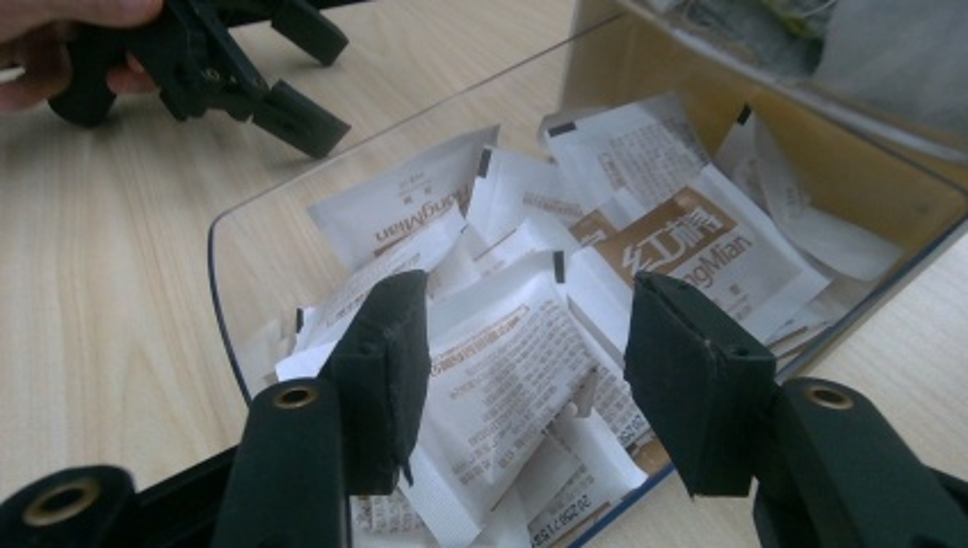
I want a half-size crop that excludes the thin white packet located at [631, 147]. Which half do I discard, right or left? right
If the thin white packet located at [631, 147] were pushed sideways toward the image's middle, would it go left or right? left
